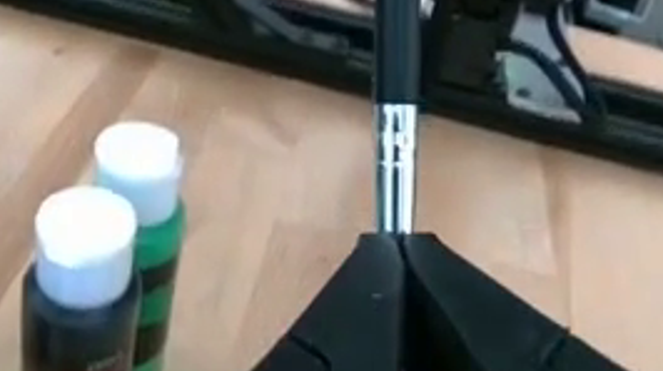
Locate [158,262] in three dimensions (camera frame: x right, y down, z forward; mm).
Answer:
(-54, 24, 254)

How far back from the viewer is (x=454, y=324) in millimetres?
78

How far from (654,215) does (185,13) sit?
0.957ft

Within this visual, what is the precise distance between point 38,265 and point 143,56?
0.27 m

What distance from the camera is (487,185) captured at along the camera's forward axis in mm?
440

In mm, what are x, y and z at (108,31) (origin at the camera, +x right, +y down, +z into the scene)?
(-133, -93, 476)

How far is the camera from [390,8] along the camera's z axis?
0.369ft

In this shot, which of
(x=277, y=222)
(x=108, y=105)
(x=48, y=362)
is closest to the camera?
(x=48, y=362)

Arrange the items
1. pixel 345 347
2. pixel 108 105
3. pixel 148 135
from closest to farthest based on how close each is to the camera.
pixel 345 347
pixel 148 135
pixel 108 105

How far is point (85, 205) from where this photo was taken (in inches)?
8.60

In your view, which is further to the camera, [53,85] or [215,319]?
[53,85]

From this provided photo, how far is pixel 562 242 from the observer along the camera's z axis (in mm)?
415

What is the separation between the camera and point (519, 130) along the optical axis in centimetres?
47.8

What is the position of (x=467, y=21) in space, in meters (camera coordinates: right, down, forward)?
(0.077, -0.093, 0.455)

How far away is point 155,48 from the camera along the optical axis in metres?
0.47

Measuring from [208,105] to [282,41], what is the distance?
0.06 m

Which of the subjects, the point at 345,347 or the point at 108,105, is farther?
the point at 108,105

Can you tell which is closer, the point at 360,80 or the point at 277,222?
the point at 277,222

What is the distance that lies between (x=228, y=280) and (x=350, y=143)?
5.04 inches

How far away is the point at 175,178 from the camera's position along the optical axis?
24.5 cm

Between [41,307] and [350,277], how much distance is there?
0.15 m

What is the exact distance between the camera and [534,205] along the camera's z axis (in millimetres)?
435

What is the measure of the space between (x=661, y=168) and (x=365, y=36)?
19.5cm
